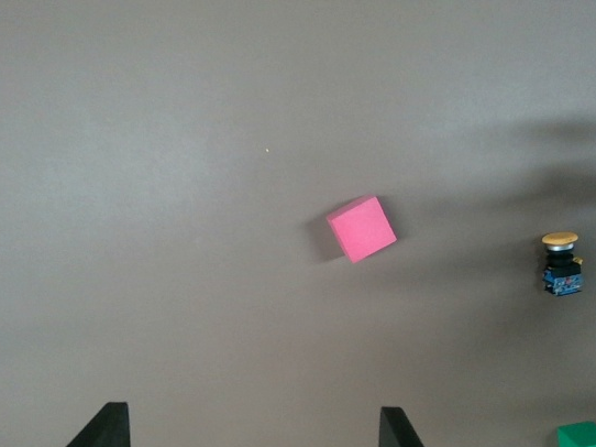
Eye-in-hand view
TCP vertical move in camera frame for the red foam cube at (x=360, y=225) ... up
the red foam cube at (x=360, y=225) left-right relation to gripper ... right
gripper advance to level with the red foam cube at (x=360, y=225) (m) ... 0.35
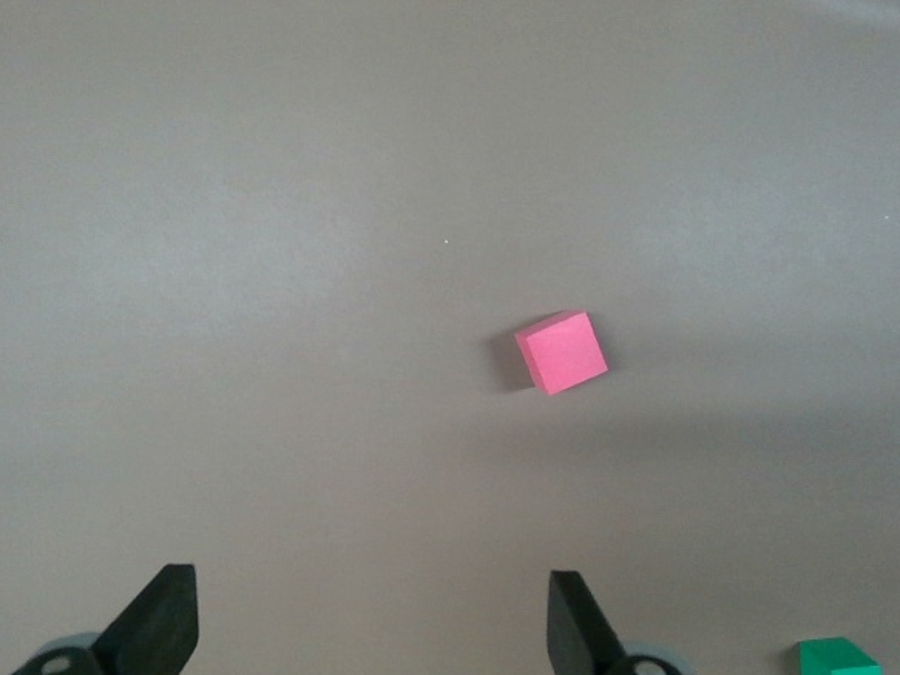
TCP vertical move in camera frame for the red foam cube at (x=562, y=351) ... up
the red foam cube at (x=562, y=351) left-right relation to gripper ... right
gripper advance to level with the red foam cube at (x=562, y=351) (m) ... 0.39
